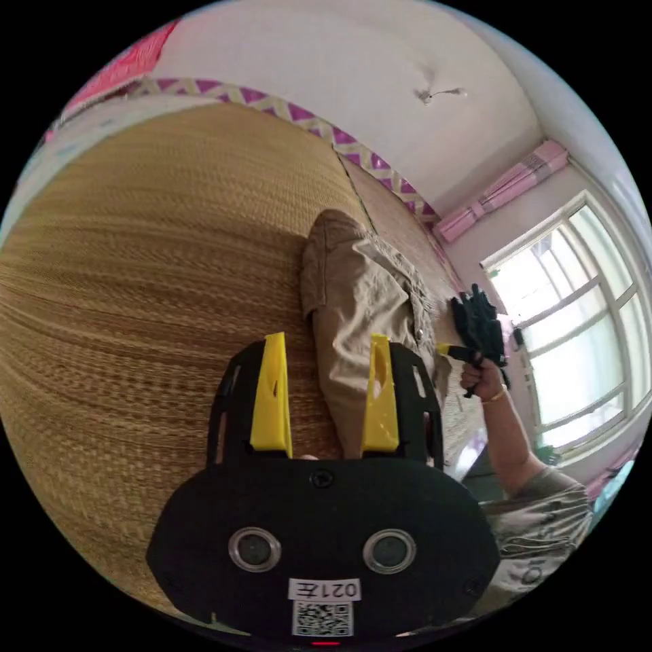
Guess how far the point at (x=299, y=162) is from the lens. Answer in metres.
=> That's 0.582 metres.
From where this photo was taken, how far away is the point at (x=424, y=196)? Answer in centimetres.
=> Estimated at 173.9 centimetres.
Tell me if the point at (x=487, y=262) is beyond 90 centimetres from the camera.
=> Yes
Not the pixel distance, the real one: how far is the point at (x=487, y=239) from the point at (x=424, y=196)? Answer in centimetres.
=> Around 87.8 centimetres, point to point.
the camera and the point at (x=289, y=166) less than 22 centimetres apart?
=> No
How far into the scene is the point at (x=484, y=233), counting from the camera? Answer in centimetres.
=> 157.2 centimetres.
